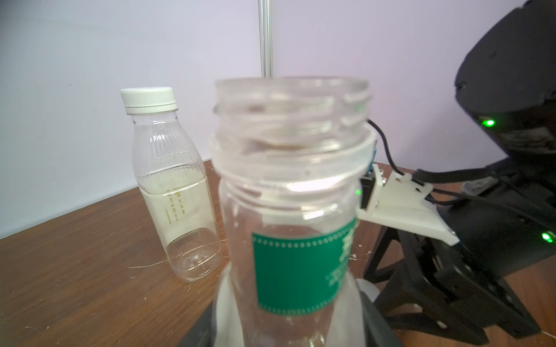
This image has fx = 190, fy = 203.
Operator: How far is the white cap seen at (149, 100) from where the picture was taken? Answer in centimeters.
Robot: 16.1 centimeters or so.
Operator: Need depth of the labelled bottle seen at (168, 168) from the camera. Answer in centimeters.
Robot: It's roughly 18.4 centimeters from the lens.
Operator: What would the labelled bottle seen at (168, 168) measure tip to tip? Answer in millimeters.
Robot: It measures roughly 200 millimeters.
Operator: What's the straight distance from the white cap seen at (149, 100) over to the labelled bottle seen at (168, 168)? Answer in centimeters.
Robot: About 5.5 centimeters, straight-line.
